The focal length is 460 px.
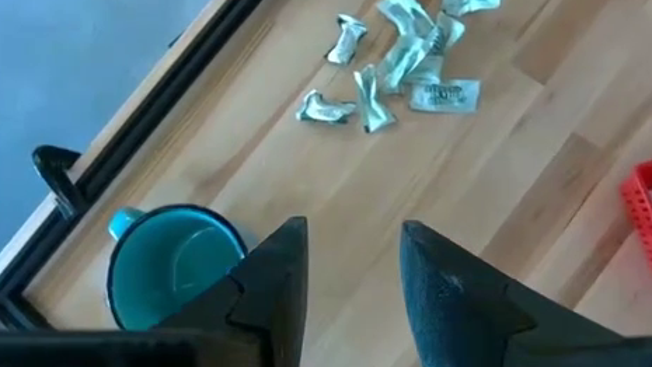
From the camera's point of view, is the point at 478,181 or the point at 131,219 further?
the point at 478,181

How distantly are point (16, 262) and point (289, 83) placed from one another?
1.036 feet

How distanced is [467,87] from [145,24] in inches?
51.82

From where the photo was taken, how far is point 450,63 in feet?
1.419

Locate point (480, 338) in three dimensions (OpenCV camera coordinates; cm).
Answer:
(2.4, 2.4, 7.1)

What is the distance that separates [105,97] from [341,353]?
1.309m

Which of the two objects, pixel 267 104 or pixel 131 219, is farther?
pixel 267 104

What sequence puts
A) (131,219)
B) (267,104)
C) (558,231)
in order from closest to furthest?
(131,219)
(558,231)
(267,104)

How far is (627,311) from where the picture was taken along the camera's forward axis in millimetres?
389

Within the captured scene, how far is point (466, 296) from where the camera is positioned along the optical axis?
75mm

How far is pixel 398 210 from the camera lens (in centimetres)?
42.0

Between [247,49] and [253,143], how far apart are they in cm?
9.8

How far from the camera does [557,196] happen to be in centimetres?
40.7

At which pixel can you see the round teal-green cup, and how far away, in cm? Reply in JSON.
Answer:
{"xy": [173, 272], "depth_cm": 41.7}

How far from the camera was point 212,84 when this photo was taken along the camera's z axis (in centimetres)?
45.3

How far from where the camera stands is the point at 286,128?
44.0cm

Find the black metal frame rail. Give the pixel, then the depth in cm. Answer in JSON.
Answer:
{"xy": [182, 77], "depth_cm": 44.5}

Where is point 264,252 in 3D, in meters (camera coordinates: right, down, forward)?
(-0.012, 0.013, 0.086)

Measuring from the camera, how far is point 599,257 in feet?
1.303
